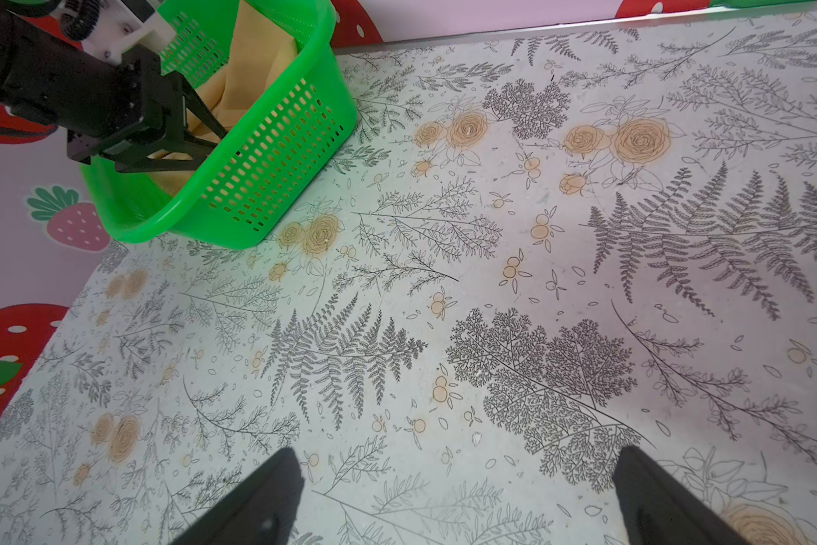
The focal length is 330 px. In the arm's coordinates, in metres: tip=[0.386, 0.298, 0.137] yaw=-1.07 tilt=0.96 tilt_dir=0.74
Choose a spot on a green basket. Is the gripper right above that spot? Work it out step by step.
Green basket: pixel (225, 210)
Going straight down, the gripper lands at: (526, 463)
Gap right in the image: about -0.243 m
Gap up in the image: about 0.188 m
Image right, in the arm's axes = (cos(yaw), sin(yaw)) = (cos(-1.07), sin(-1.07)) = (0.480, -0.877)
Image up, in the arm's axes = (-sin(yaw), cos(yaw)) = (0.877, 0.480)
Move = gap right * image right + gap up * image up = -0.243 * (0.480, -0.877) + 0.188 * (0.877, 0.480) = (0.048, 0.303) m
New position = tip + move = (0.386, 0.298) + (0.048, 0.303) = (0.434, 0.601) m
Length of the move = sqrt(0.048^2 + 0.303^2) = 0.307 m
Lined up (within 0.02 m)? 0.307 >= 0.02, so no
